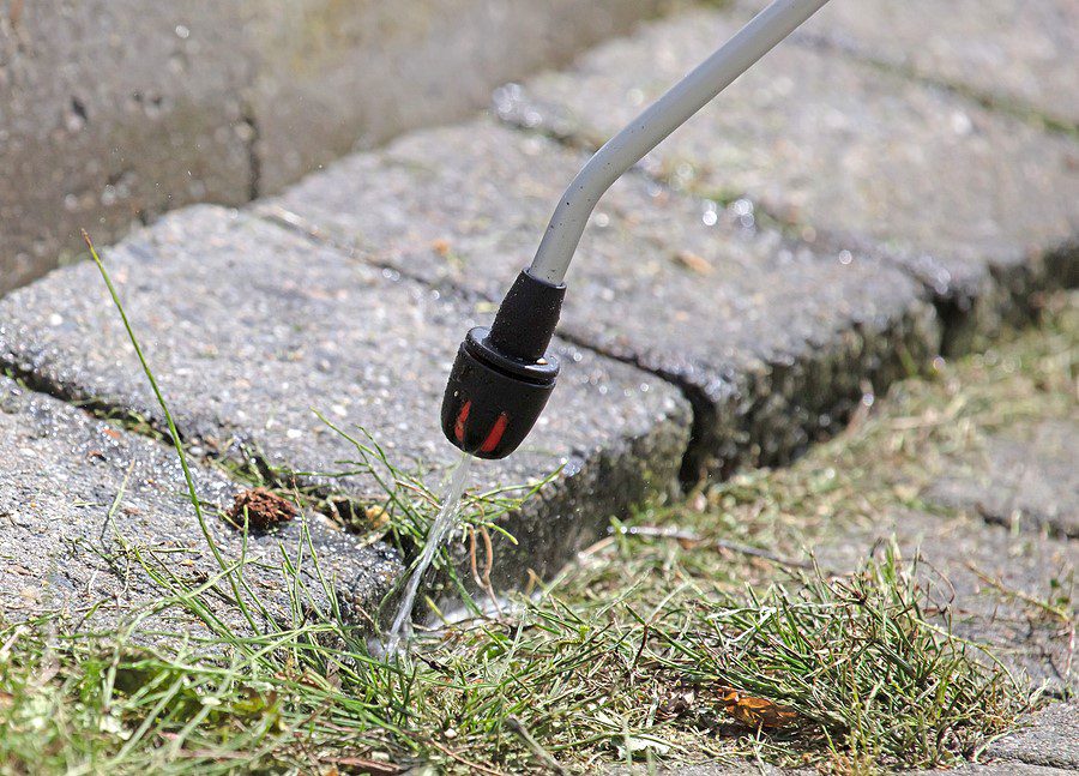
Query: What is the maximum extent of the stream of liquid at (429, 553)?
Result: 6.0 centimeters
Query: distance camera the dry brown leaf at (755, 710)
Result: 53.1 centimeters
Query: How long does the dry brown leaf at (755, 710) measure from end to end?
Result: 2.1 centimeters
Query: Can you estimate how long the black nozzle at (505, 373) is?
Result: 4.8 centimeters
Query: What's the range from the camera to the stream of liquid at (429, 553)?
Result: 55.0 centimeters
